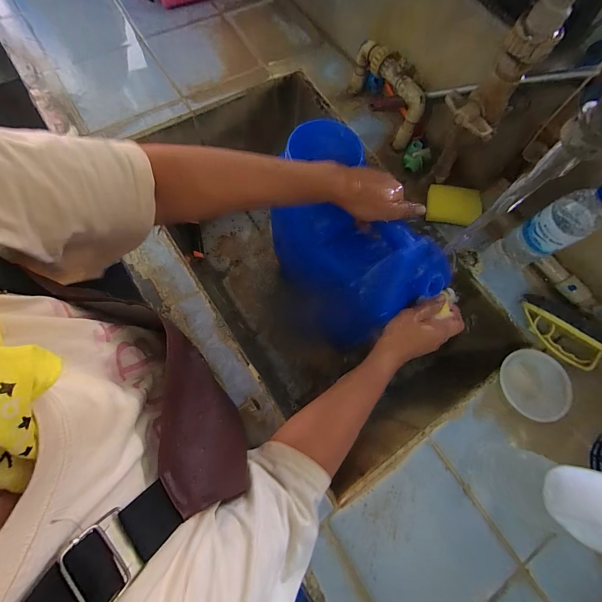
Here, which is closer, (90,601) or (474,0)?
(90,601)

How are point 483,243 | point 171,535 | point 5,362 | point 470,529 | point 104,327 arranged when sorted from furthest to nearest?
point 483,243 → point 470,529 → point 104,327 → point 171,535 → point 5,362

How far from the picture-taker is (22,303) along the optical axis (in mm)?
179

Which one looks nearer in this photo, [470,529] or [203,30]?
[470,529]

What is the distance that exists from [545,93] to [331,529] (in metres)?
0.704

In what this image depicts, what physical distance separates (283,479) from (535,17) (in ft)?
1.784

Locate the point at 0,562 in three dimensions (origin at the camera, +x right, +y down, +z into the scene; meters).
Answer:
(-0.127, 0.111, 0.118)

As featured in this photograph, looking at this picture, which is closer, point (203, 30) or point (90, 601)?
point (90, 601)

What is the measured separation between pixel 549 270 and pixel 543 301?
2.86 inches

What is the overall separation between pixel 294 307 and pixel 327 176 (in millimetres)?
470

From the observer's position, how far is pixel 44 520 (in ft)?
0.438

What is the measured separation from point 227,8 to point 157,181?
2.373ft

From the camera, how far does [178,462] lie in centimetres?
21.1

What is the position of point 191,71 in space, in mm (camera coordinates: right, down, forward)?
(-242, -508, 615)

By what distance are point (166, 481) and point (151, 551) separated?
3.7cm

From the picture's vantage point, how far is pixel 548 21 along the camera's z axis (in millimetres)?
284

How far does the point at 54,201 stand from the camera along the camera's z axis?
7.64 inches

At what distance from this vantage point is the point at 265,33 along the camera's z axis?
0.660 meters

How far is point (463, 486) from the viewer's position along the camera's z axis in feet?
1.338

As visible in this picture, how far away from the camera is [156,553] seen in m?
0.160

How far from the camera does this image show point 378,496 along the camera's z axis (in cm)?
40.5

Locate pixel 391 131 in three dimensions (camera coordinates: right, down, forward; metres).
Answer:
(0.192, -0.360, 0.592)

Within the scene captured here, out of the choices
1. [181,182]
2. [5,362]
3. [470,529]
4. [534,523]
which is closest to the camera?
[5,362]
